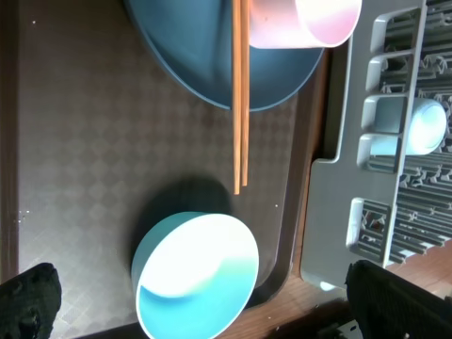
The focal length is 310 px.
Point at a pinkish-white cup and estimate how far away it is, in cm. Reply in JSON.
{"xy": [294, 24], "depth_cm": 21.8}
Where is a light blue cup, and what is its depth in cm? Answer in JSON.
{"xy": [195, 263], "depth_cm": 30.5}
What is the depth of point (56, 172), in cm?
22.5
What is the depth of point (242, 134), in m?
0.233
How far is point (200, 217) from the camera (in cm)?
24.4
